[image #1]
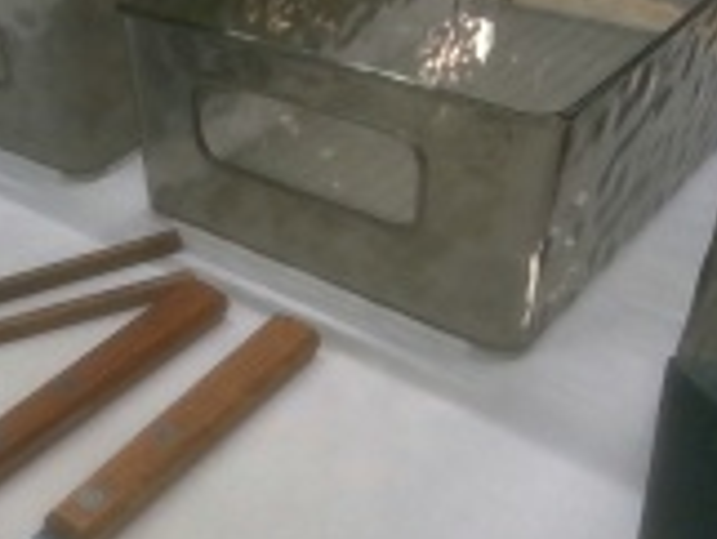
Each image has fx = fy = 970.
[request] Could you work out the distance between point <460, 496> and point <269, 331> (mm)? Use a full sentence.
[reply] Measured in 3D, the distance from point <460, 496> to point <269, 331> is 73 millimeters.
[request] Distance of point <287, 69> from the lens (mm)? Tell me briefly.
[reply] Point <287, 69> sits 279 millimeters from the camera.
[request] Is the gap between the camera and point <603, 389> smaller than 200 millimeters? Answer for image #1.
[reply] Nope
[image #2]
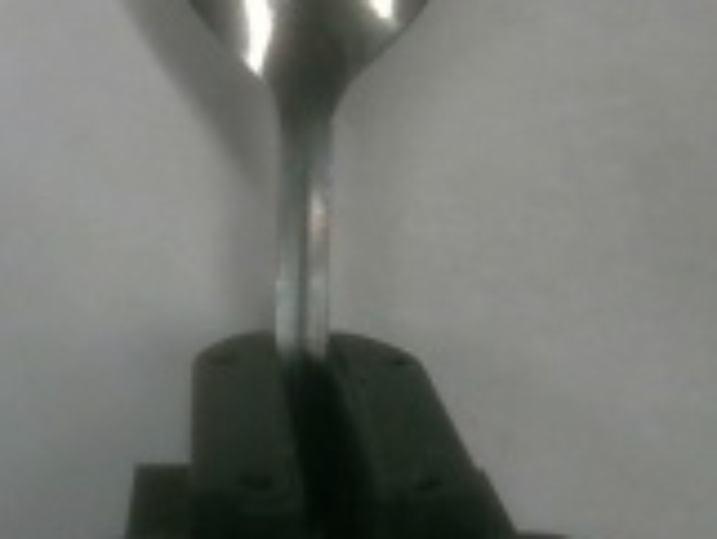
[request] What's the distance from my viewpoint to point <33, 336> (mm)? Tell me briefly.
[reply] The range from the camera to point <33, 336> is 111 millimeters.
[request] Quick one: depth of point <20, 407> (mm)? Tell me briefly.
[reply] Along the camera's viewing axis, point <20, 407> is 111 millimeters out.
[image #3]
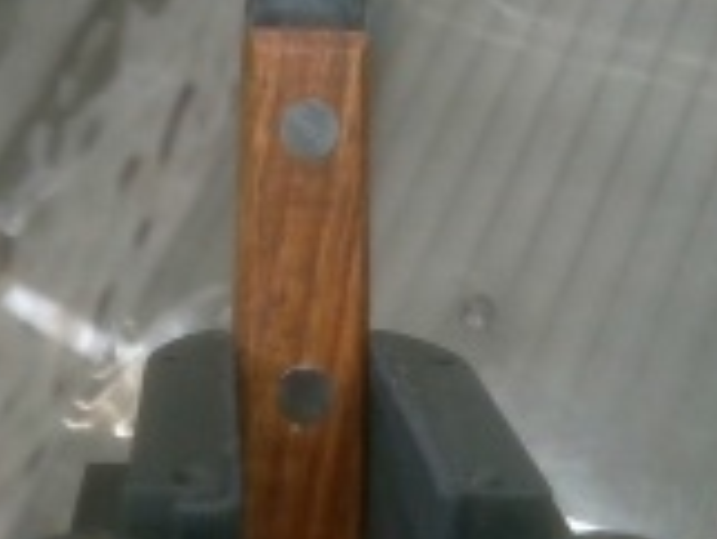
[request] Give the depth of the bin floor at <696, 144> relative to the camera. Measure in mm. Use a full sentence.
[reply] The distance from the camera to the bin floor at <696, 144> comes out to 246 millimeters.
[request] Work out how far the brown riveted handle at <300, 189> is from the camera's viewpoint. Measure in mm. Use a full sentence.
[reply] The depth at the brown riveted handle at <300, 189> is 84 millimeters.
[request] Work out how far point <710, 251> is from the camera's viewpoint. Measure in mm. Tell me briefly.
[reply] Point <710, 251> lies at roughly 233 millimeters from the camera.
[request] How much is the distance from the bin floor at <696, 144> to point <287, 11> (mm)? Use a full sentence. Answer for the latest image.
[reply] The bin floor at <696, 144> and point <287, 11> sit about 182 millimeters from each other.
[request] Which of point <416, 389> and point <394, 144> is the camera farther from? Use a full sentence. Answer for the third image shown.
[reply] Seen from the camera, of point <416, 389> and point <394, 144> the further one is point <394, 144>.
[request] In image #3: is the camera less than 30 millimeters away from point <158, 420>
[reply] Nope
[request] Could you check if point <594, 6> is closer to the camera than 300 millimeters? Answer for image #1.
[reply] Nope
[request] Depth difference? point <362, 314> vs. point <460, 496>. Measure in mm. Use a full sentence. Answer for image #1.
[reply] The camera's distance to point <362, 314> is greater than its distance to point <460, 496> by 60 millimeters.
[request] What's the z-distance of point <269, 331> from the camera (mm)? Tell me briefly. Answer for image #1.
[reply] The range from the camera to point <269, 331> is 280 millimeters.
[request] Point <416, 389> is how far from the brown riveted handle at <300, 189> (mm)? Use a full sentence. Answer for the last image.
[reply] From the brown riveted handle at <300, 189> to point <416, 389> it is 20 millimeters.
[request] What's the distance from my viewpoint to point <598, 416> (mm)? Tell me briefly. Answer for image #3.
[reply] The z-distance from the camera to point <598, 416> is 216 millimeters.
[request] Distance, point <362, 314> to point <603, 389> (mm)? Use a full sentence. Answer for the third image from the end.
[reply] The actual distance between point <362, 314> and point <603, 389> is close to 73 millimeters.
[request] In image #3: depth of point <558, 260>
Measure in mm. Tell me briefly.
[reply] The range from the camera to point <558, 260> is 233 millimeters.
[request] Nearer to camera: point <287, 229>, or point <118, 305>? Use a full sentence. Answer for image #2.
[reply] In the comparison between point <287, 229> and point <118, 305>, the closer to the camera is point <287, 229>.
